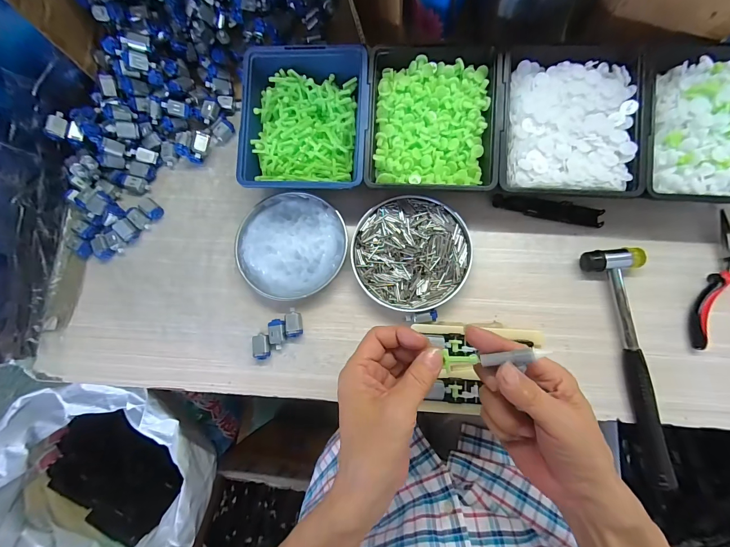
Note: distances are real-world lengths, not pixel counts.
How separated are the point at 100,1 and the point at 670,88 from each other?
2.156ft

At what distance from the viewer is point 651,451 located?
0.323m

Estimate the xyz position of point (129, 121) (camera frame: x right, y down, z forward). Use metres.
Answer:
(-0.300, -0.193, 0.407)

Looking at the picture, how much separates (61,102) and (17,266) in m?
0.212

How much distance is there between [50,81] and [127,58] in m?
0.108

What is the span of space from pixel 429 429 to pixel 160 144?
53.7 centimetres

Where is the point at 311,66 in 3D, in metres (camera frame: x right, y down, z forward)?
(-0.064, -0.247, 0.383)

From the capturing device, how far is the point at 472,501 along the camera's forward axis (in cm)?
33.9

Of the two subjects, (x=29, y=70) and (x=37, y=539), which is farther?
(x=37, y=539)

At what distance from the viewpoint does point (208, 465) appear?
526 millimetres

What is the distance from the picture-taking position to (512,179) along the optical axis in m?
0.351

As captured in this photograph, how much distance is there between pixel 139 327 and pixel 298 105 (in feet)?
1.096

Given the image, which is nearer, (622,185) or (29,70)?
(622,185)

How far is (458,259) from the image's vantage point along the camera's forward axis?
0.362 m

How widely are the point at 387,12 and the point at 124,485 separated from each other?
97.2 cm

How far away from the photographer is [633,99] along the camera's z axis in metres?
0.335

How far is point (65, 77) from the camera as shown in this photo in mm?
414

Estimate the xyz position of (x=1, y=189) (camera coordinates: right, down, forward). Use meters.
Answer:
(-0.408, -0.095, 0.360)

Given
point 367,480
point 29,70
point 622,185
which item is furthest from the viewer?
point 29,70

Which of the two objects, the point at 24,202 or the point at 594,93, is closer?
the point at 594,93

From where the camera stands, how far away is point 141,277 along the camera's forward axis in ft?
1.341

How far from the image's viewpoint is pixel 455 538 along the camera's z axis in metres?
0.312

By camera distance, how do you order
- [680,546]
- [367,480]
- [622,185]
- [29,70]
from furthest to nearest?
[680,546] > [29,70] > [622,185] > [367,480]
